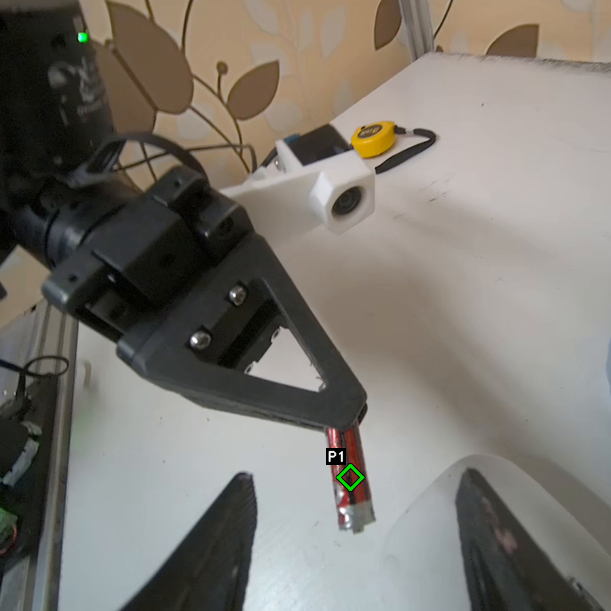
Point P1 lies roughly 36 mm from the fingertips.
